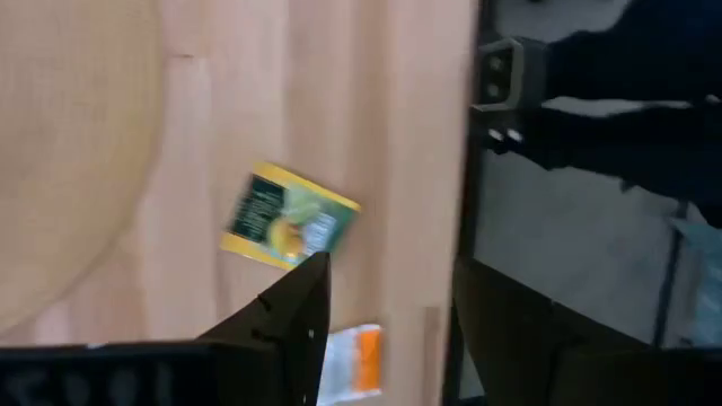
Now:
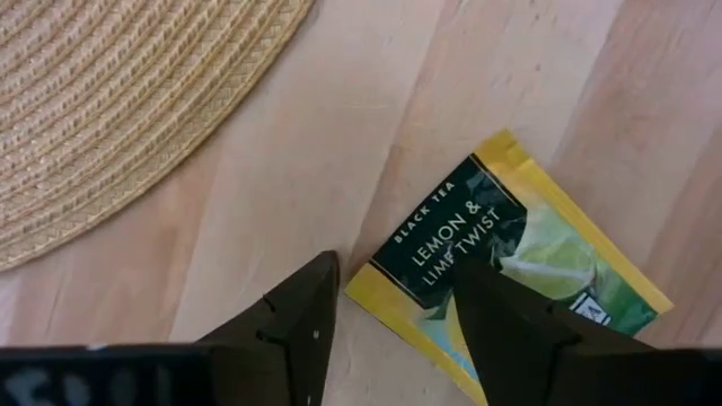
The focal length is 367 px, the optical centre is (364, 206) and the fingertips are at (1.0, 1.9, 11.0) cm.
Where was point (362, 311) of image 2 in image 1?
[235, 254]
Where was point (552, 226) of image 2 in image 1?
[295, 190]
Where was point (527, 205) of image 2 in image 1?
[282, 186]
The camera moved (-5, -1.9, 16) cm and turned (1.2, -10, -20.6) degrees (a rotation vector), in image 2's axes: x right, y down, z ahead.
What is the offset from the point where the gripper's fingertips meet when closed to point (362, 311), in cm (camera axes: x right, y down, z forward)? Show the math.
In image 1: (235, 254)
Lens distortion: small
With the camera's turn undone = (235, 254) rotated by (-1.2, 10, 20.6) degrees = (293, 224)
Disparity in y = 224 - 311 = -87 px
Pixels from centre = 224 - 206 = 18 px
Depth = (focal length × move down - pixels from centre × move ahead) / disparity = (367 × (-1.9) - 18 × 16) / (-87) = (-697.3 - 288) / (-87) = -985.3 / (-87) = 11.3 cm
Right of the camera = (x - centre x) × depth / focal length = (362 - 364) × 11.3 / 367 = -0.1 cm
Down from the camera = (y - centre y) × depth / focal length = (311 - 206) × 11.3 / 367 = 3.2 cm
From the fingertips = (right, down, depth) - fingertips = (-0.1, 3.2, 11.3) - (1.0, 1.9, 11.0) = (-1.1, 1.3, 0.3) cm
Between the fingers? maybe
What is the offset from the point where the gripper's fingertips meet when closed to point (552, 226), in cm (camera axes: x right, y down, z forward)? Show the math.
In image 1: (295, 190)
Lens distortion: small
With the camera's turn undone = (295, 190) rotated by (-1.2, 10, 20.6) degrees = (367, 186)
Disparity in x = 367 - 552 = -185 px
Pixels from centre = 367 - 364 = 3 px
Depth = (focal length × move right - pixels from centre × move ahead) / disparity = (367 × (-5) - 3 × 16) / (-185) = (-1835 - 48) / (-185) = -1883 / (-185) = 10.2 cm
Right of the camera = (x - centre x) × depth / focal length = (552 - 364) × 10.2 / 367 = 5.2 cm
Down from the camera = (y - centre y) × depth / focal length = (226 - 206) × 10.2 / 367 = 0.6 cm
From the fingertips = (right, down, depth) - fingertips = (5.2, 0.6, 10.2) - (1.0, 1.9, 11.0) = (4.2, -1.3, -0.8) cm
Between the fingers? maybe
